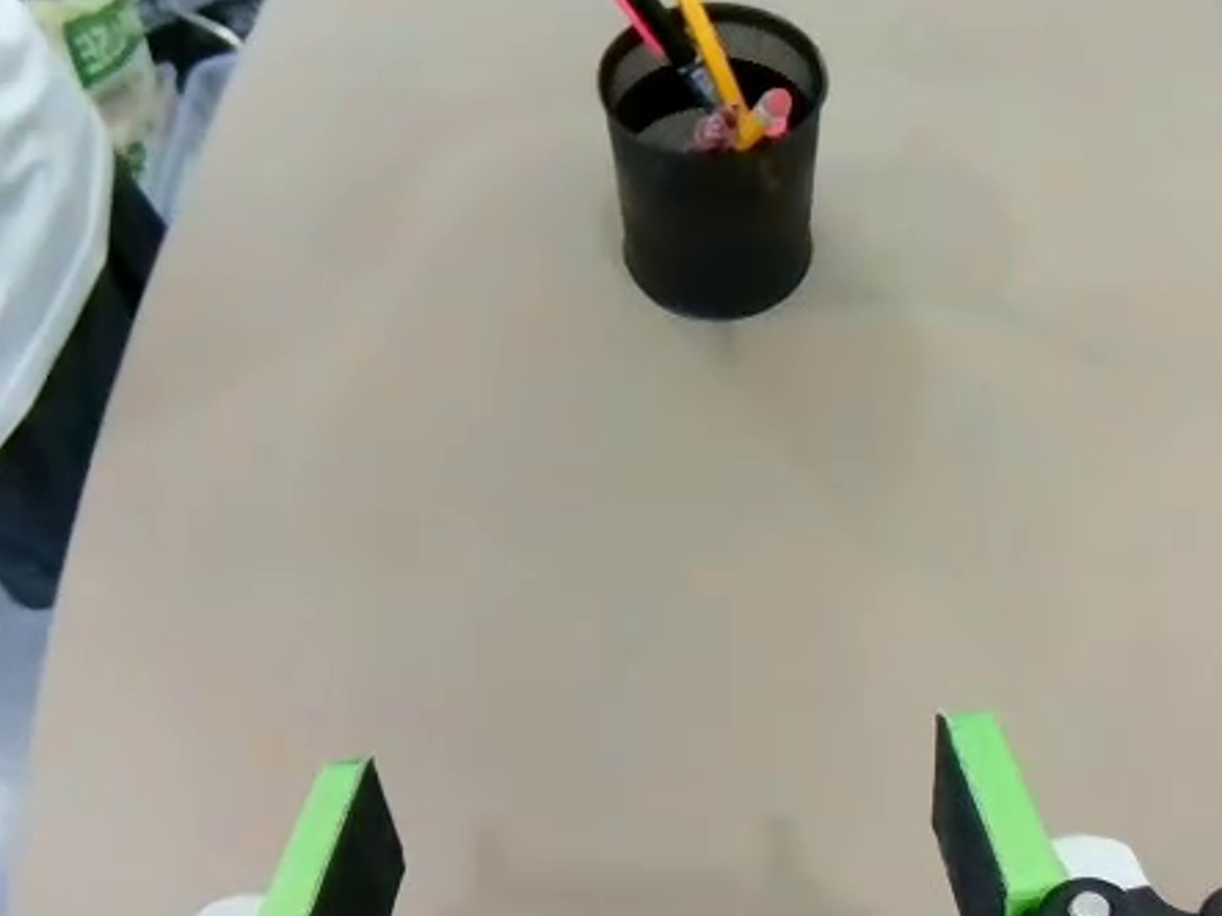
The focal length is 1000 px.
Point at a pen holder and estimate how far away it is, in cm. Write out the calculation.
Pixel: (718, 244)
Opposite edges: (616, 161), (815, 161)
Apparent size = 815 − 616 = 199 px
True size ≈ 7.2 cm
Depth = focal length × true size ÷ apparent size = 1000 × 7.2 ÷ 199 = 36.2 cm
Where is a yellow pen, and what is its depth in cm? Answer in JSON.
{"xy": [748, 131], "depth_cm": 31.1}
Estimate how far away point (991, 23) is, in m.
0.48
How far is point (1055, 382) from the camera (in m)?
0.39
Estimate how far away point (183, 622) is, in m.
0.38
